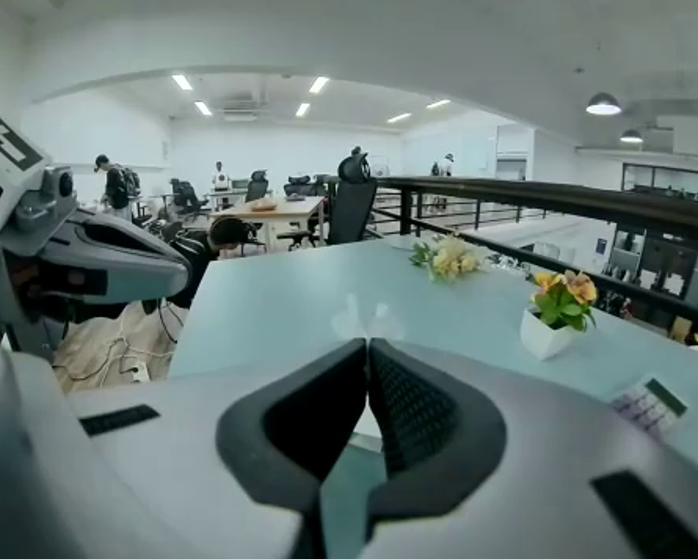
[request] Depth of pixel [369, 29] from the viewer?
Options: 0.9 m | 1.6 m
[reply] 1.6 m
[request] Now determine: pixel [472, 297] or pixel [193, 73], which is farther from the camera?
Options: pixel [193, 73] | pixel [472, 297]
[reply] pixel [193, 73]
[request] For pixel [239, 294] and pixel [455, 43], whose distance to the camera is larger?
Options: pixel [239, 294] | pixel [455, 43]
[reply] pixel [455, 43]
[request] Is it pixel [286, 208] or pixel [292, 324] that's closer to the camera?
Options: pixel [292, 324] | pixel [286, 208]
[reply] pixel [292, 324]
